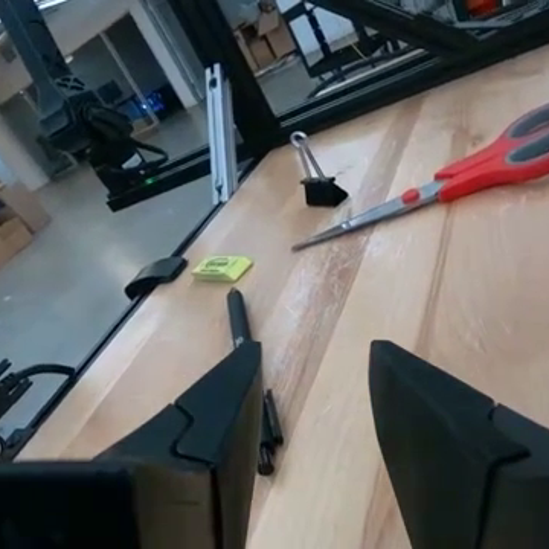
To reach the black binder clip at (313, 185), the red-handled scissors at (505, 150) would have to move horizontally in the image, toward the left.
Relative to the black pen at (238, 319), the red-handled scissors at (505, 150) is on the right in the image.
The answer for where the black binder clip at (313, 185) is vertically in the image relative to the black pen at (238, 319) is up.
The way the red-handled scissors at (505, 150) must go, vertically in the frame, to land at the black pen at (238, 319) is down.
